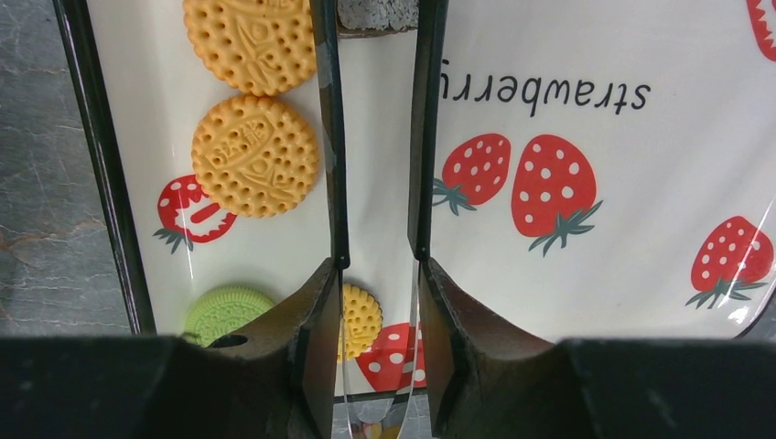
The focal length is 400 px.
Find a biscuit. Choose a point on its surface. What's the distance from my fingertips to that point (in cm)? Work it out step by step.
Where the fingertips would meet: at (381, 265), depth ≈ 15.0 cm
Biscuit: at (254, 156), depth ≈ 15.1 cm
Ahead = object depth − fingertip depth = 15.1 − 15.0 = 0.1 cm
Right of the fingertips ≈ -4.9 cm
Down from the fingertips ≈ -4.1 cm
Straight-line distance = √(ahead² + right² + down²) = √(0.1² + (-4.9)² + (-4.1)²) = 6.4 cm
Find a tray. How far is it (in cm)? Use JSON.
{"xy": [641, 184], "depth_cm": 20.4}
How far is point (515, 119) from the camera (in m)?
0.177
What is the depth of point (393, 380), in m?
0.218
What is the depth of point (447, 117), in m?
0.171
